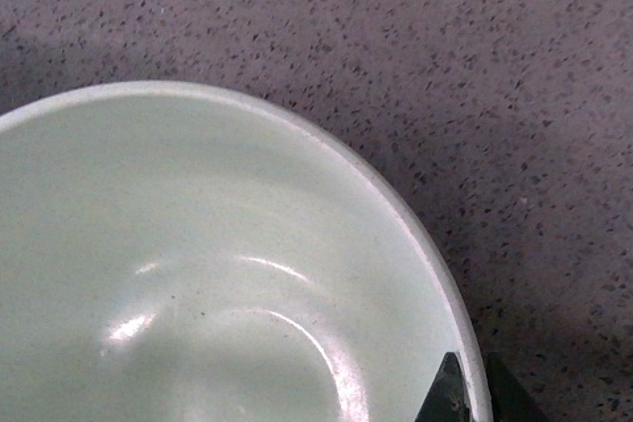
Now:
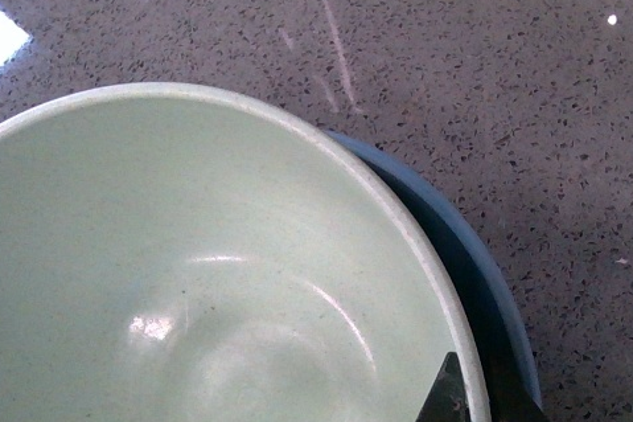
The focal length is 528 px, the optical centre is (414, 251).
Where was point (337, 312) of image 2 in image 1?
moved
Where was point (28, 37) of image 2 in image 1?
out of view
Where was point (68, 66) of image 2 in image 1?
out of view
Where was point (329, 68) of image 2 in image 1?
out of view
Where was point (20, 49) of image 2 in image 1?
out of view
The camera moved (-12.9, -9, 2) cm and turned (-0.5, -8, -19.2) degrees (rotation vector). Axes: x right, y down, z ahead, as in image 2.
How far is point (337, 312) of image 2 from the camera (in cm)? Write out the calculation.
Same point in image 1: it moved, so can't triangulate
Depth ≈ 13.8 cm
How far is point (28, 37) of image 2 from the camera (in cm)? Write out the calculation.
Same point in image 1: out of view, so can't triangulate
Depth ≈ 25.9 cm
